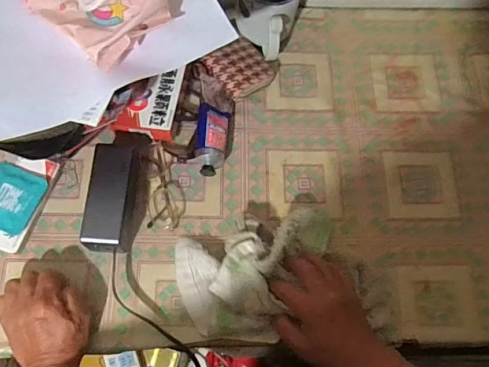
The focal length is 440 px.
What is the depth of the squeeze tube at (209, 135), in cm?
58.8
